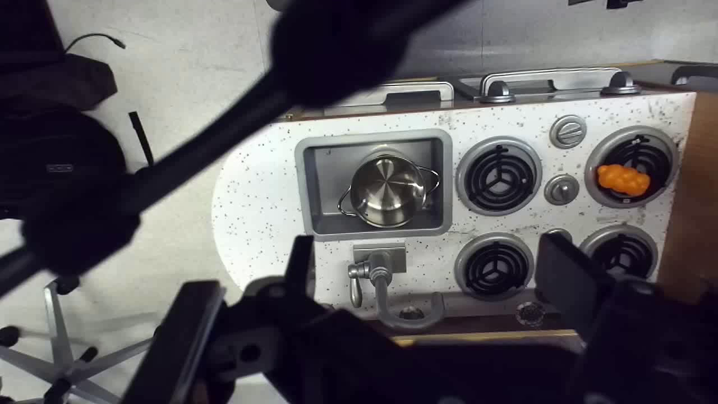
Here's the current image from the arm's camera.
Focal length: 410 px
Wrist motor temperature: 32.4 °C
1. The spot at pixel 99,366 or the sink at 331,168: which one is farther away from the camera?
The spot at pixel 99,366
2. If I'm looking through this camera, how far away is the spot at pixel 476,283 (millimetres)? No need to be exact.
Approx. 731 mm
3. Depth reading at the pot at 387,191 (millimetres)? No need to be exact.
Approx. 706 mm
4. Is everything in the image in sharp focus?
No, the countertop is fairly clear, but the dark parts close to the camera are blurry.
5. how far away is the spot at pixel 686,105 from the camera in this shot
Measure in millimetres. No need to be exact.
Approx. 610 mm
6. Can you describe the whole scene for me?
A toy kitchen with a speckled white countertop is seen from above, with a metal pot in its grey sink and a faucet beside it. Four black coil burners are on the right, and a bumpy orange object rests on one of them. Dark, blurry robot parts cover some of the view, and a pale floor shows on the left.
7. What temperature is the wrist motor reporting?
The wrist motor is reporting 32.4 °C.
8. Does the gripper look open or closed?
The gripper looks open, with dark finger-like parts set apart along the bottom of the view.
